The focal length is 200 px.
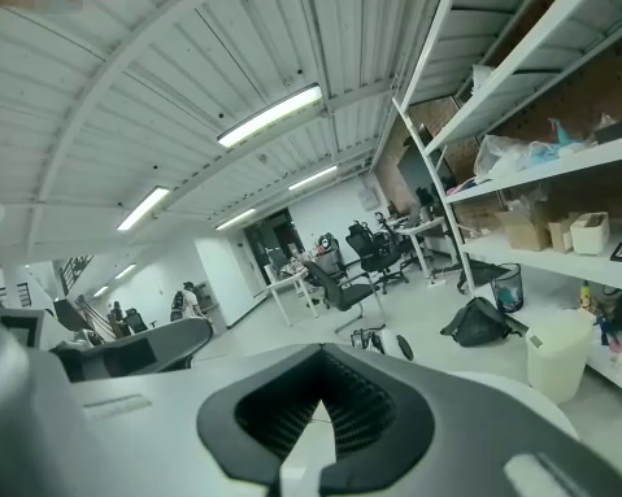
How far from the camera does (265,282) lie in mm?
4779

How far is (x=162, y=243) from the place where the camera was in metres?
4.106

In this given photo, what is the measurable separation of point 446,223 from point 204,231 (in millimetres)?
4855

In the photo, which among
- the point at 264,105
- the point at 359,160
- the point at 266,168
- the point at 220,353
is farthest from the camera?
the point at 359,160

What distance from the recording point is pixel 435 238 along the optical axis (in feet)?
9.358

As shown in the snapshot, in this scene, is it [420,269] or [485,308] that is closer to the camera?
[485,308]

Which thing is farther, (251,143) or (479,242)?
(251,143)

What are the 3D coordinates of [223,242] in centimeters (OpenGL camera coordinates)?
(-221.0, 16.6, -479.9)

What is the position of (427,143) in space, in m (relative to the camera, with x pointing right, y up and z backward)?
(0.939, 0.863, -1.333)

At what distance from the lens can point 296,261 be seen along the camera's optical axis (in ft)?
11.416

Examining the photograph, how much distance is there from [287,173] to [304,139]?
46.36 inches

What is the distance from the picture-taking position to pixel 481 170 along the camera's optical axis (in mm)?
867

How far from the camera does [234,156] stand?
2.556m

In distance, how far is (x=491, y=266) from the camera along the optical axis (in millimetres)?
1572

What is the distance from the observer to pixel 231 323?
4.081 meters

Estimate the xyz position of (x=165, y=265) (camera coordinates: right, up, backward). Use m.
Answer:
(-3.424, -0.389, -4.078)

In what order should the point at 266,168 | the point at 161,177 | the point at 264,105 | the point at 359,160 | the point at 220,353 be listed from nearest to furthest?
1. the point at 264,105
2. the point at 161,177
3. the point at 220,353
4. the point at 266,168
5. the point at 359,160

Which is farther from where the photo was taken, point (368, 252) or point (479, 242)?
point (368, 252)

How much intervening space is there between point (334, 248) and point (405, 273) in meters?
1.227

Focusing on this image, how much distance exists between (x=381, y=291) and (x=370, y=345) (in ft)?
5.876

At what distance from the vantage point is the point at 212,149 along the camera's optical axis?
2375 mm

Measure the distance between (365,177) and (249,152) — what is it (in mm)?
2786

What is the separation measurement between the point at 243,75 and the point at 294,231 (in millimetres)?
3253
